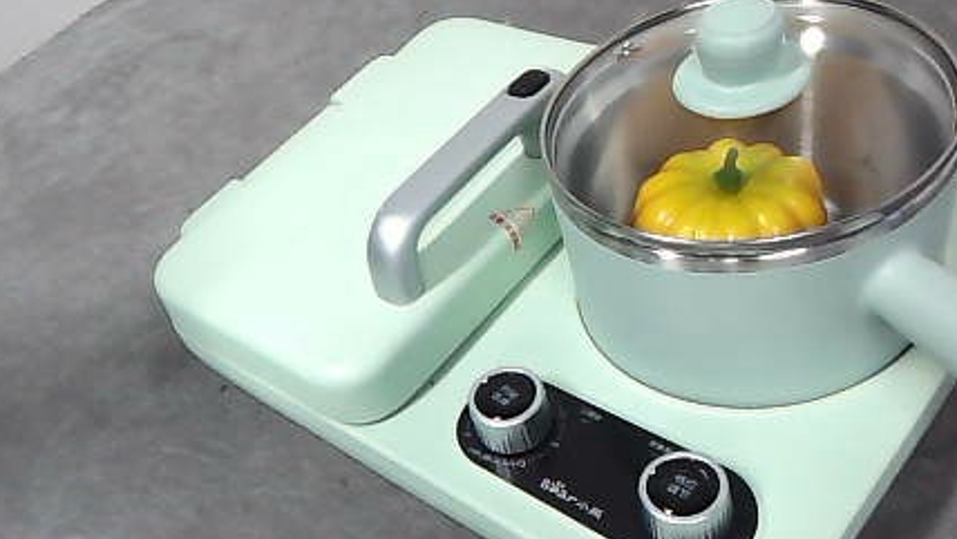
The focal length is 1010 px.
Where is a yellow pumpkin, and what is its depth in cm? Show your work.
Pixel: (725, 191)
Edges: (640, 190), (821, 190)
Apparent span = 821 − 640 = 181 px
Physical span ≈ 7.3 cm
Depth = focal length × physical span / apparent span = 1010 × 7.3 / 181 = 40.7 cm
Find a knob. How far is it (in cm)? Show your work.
Pixel: (508, 403)
Edges: (496, 369), (523, 450)
Apparent span = √((523 − 496)² + (450 − 369)²) = 85 px
Physical span ≈ 3.7 cm
Depth = focal length × physical span / apparent span = 1010 × 3.7 / 85 = 44.0 cm
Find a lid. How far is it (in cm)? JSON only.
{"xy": [826, 77], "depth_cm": 40.7}
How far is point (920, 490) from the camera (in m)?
0.427
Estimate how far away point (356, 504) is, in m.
0.497
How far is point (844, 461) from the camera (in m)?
0.384
